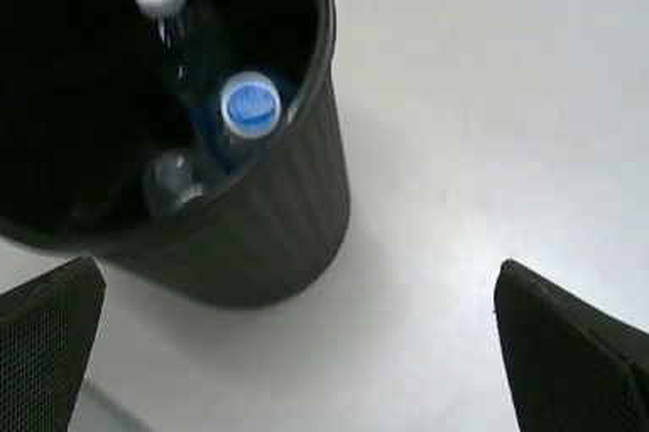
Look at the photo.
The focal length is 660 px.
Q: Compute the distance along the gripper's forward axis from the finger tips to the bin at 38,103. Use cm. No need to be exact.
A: 25
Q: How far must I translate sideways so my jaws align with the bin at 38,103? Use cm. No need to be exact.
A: left: 19
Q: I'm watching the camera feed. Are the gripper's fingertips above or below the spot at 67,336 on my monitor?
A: above
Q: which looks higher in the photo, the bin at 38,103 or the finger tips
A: the bin at 38,103
